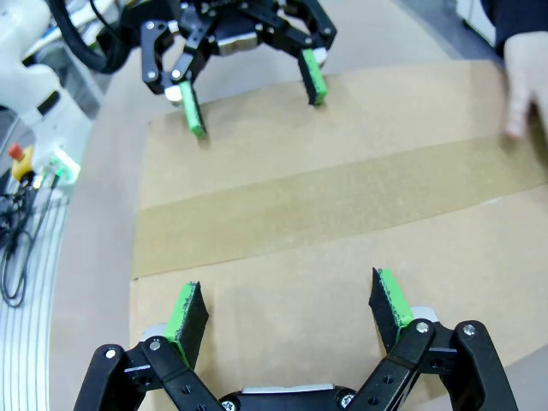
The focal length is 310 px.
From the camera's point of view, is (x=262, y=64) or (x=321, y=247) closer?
(x=321, y=247)

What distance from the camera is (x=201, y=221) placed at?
0.179 m

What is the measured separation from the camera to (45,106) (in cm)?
43.4

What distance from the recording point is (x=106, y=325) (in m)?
0.271

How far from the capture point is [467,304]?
12.8cm

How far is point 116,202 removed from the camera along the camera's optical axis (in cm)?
35.1

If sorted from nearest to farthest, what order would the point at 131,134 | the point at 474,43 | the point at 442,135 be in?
the point at 442,135 < the point at 131,134 < the point at 474,43

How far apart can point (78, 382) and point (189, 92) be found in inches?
11.82

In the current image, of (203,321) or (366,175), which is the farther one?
(366,175)

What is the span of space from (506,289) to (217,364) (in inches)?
5.94

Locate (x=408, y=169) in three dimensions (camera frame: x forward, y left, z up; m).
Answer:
(0.175, -0.081, 0.025)

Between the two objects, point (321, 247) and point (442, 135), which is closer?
point (321, 247)

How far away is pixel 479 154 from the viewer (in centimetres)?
17.2

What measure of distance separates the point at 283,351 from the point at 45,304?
1.730 feet

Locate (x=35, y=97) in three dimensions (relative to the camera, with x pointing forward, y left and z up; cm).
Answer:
(40.8, 42.3, 20.2)

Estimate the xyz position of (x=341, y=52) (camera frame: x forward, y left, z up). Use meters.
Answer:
(0.440, -0.105, 0.249)

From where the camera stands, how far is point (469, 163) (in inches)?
6.70

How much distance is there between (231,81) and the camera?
0.437 m

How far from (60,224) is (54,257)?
0.235ft

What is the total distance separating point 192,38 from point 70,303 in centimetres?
30.2

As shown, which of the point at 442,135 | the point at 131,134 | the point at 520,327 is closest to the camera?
the point at 520,327

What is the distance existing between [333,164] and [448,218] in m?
0.075

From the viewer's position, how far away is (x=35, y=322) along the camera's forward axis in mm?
422
